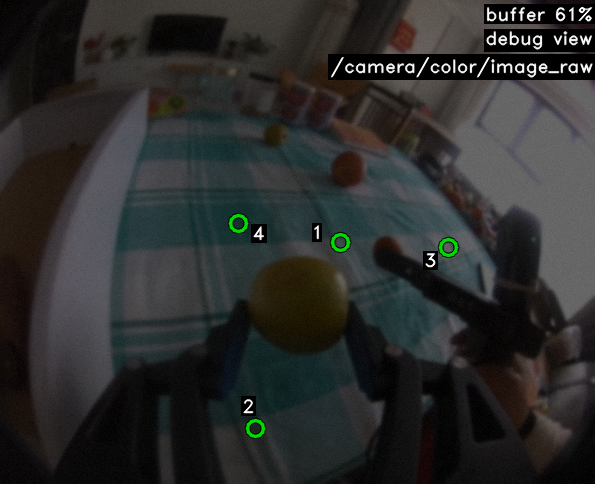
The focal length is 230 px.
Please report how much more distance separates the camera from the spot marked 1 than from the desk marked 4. 42 millimeters.
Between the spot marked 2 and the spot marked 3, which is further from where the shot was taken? The spot marked 3.
